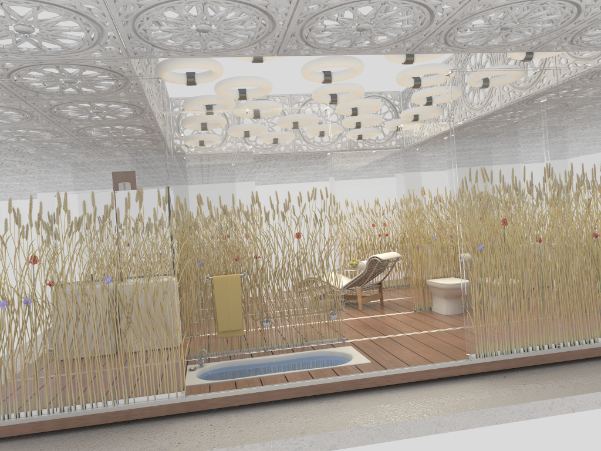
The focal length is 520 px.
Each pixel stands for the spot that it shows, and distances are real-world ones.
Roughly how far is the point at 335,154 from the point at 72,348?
646 cm

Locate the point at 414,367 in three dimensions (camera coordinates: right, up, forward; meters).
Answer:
(1.00, -1.25, 4.57)

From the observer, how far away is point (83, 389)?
4.06m

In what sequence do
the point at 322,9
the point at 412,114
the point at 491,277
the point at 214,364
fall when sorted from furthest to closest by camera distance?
the point at 412,114 > the point at 214,364 > the point at 491,277 > the point at 322,9

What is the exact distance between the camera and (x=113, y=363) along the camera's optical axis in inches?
161

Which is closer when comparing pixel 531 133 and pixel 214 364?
pixel 531 133

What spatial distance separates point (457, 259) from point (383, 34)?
159 inches

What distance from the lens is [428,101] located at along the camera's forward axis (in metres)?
7.84

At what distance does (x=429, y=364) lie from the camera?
4.64 m

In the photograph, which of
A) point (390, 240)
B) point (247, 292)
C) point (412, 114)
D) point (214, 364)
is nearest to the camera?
point (214, 364)

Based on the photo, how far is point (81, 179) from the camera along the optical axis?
13.4 ft

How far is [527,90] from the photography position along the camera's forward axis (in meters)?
4.77

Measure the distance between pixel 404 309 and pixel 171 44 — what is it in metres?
4.97

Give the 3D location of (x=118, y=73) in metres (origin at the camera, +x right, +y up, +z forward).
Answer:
(-1.62, 1.35, 4.63)

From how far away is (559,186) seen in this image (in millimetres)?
4821

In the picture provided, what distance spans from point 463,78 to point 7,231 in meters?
4.00

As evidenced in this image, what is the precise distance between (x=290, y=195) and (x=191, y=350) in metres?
1.94

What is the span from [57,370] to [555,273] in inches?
172

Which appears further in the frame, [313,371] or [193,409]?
[313,371]

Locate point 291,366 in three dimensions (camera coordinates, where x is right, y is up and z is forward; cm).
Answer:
(-8, -137, 506)

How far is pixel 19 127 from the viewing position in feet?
13.1

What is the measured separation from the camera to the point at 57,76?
4599mm

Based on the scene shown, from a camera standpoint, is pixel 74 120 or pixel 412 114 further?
pixel 412 114
